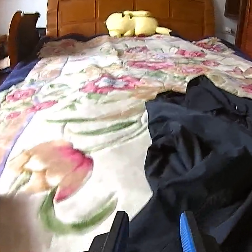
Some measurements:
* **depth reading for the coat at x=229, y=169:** 241 mm
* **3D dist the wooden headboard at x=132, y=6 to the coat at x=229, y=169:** 1814 mm
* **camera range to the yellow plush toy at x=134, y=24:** 1501 mm
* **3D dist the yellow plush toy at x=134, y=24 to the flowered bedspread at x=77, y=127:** 1310 mm
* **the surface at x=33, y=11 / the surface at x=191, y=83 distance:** 1784 mm
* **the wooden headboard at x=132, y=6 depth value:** 1674 mm
